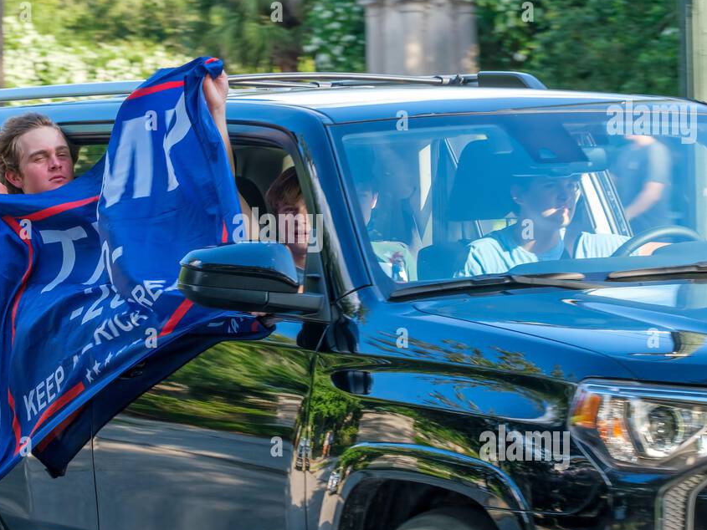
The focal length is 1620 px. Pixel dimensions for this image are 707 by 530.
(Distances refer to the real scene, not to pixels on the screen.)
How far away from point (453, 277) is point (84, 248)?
49.5 inches

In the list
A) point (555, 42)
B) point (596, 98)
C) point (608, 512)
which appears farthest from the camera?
point (555, 42)

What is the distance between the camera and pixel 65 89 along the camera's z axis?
5800mm

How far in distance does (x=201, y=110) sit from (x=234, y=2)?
1896cm

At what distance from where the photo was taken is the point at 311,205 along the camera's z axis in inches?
172

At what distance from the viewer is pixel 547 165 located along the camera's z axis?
15.5 ft

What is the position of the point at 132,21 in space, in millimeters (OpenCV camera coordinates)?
(-6325, -6990, 46305)

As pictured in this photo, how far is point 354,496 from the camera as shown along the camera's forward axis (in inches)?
158

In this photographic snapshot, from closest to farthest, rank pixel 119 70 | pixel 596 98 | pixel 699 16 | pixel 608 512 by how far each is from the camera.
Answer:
pixel 608 512 → pixel 596 98 → pixel 699 16 → pixel 119 70

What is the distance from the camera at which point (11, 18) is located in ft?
114

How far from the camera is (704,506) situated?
3411mm

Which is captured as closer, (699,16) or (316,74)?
(316,74)

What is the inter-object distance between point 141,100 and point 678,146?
5.38ft

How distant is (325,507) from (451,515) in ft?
1.27

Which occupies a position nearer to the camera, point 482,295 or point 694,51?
point 482,295

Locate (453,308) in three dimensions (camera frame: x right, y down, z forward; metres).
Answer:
(0.25, 0.11, 4.03)

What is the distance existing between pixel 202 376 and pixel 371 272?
60 centimetres

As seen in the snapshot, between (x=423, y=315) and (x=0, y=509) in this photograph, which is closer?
(x=423, y=315)

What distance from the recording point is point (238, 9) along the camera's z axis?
2318cm

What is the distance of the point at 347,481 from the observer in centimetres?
398

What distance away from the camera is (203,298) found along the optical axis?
4092 millimetres

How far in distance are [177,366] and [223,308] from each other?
0.46 meters

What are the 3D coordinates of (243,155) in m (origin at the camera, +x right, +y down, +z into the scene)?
(-0.34, -0.34, 5.00)
